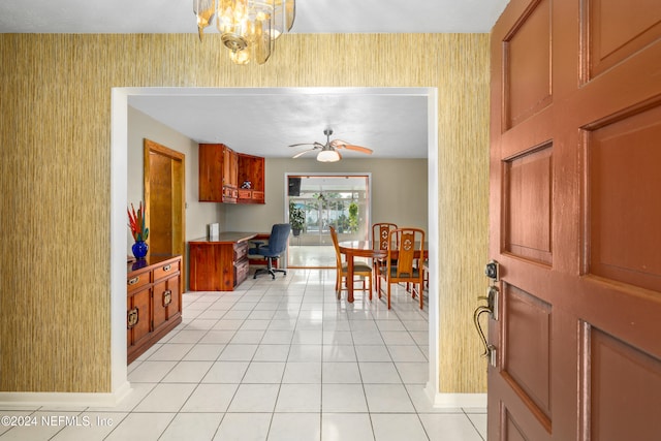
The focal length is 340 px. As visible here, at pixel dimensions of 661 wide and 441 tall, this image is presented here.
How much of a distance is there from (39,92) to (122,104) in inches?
18.6

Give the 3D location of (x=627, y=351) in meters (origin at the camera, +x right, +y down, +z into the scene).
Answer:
(0.54, 0.24, 0.63)

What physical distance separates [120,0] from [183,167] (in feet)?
11.1

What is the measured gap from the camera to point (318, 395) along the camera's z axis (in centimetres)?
233

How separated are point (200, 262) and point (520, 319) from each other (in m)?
4.97

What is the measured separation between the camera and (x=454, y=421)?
207cm

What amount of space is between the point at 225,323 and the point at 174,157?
2.49 meters

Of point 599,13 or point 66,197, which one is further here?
point 66,197

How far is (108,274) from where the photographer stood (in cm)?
219

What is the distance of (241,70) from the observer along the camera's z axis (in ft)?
7.11

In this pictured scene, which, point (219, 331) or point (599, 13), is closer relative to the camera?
point (599, 13)

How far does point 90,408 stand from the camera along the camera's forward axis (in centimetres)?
218

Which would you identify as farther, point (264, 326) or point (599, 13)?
point (264, 326)

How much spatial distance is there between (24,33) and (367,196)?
591 cm

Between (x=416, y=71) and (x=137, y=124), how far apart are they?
322 cm

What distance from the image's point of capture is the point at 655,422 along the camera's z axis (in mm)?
569

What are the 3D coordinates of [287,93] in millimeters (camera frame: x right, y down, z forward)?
(-282, -835, 2264)

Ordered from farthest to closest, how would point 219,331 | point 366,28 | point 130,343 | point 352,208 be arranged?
point 352,208 > point 219,331 > point 130,343 > point 366,28

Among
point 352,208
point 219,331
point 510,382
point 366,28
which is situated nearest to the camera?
point 510,382

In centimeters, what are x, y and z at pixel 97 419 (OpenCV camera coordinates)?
(-140, 120, 207)

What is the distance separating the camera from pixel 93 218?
218 centimetres

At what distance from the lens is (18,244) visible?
2172mm

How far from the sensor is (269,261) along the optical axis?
6352 mm
